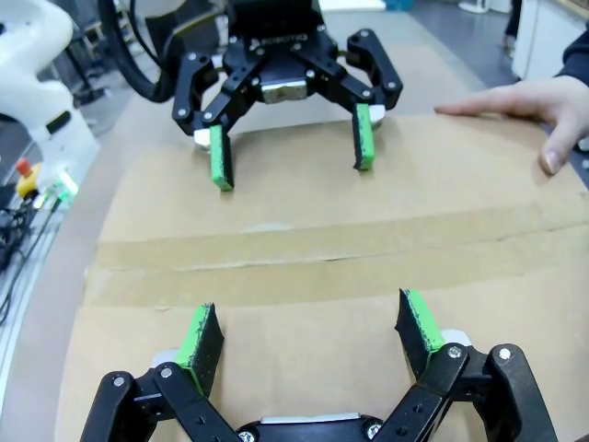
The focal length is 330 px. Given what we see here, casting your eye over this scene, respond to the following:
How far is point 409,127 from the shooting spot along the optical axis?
0.23m

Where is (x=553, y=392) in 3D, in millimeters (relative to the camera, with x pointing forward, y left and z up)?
(105, -117, -74)

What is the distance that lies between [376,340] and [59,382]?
29.4 cm

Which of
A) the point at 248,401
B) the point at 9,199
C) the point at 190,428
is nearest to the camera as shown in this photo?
the point at 190,428

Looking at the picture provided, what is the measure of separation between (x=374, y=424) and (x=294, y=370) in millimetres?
66

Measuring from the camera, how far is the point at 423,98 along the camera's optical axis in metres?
0.45

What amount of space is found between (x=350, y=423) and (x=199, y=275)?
119mm

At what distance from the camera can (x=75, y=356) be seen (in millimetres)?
139

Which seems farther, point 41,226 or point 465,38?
point 465,38

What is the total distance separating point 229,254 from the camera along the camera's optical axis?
17.8cm

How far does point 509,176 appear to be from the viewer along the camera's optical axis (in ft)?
0.62

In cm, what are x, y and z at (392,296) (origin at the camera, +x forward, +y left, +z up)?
(15.2, -4.6, -3.2)

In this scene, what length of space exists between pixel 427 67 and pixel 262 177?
0.47m

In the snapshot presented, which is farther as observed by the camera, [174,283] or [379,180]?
[379,180]

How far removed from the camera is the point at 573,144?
18.0 centimetres

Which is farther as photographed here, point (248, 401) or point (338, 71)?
point (338, 71)

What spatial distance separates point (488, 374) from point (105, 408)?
113mm

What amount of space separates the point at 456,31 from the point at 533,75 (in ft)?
3.71

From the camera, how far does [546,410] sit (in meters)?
0.06

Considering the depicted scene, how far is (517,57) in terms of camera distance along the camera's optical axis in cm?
169.6

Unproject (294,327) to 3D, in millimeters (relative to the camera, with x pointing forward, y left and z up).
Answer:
(149, 0, -45)

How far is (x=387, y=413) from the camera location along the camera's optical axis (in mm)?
112

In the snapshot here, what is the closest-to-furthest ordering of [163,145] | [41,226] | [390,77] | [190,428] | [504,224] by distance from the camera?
1. [190,428]
2. [504,224]
3. [390,77]
4. [163,145]
5. [41,226]
